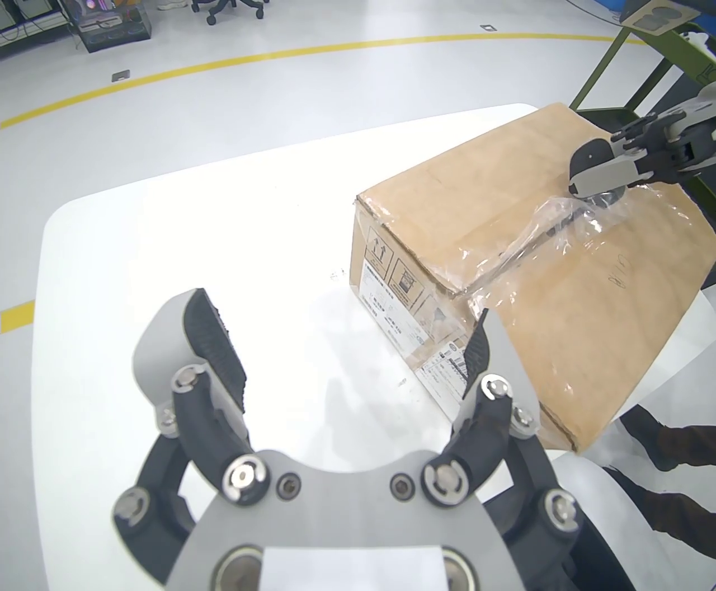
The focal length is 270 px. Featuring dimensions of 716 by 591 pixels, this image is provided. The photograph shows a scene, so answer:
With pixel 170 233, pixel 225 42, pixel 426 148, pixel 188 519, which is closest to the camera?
pixel 188 519

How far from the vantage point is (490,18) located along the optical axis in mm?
2289

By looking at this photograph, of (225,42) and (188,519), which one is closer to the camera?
(188,519)

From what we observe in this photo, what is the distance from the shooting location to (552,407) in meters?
0.167

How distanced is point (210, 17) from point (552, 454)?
3.068 meters

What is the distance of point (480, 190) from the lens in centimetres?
23.7

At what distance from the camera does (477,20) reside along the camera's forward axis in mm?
2241

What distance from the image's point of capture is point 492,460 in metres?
0.066

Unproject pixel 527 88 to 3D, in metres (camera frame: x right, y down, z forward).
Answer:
(1.286, -1.513, 1.791)

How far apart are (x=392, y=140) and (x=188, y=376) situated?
551mm

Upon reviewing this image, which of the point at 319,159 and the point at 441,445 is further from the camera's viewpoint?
the point at 319,159

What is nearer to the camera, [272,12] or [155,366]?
[155,366]

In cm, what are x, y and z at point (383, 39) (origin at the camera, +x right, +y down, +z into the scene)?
(26.5, -196.6, 191.2)

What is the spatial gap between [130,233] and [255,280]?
21.5 cm

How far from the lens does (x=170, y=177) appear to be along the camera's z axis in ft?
1.435

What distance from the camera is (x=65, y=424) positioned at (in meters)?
0.279

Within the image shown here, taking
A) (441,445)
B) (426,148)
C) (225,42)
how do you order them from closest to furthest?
(441,445), (426,148), (225,42)

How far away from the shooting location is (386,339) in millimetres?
346

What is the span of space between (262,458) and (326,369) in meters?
0.268

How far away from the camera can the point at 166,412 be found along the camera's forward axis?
0.261 ft

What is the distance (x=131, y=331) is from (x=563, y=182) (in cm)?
51.3

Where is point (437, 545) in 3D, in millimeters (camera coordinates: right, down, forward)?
(18, 49, 50)

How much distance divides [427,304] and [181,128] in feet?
5.814
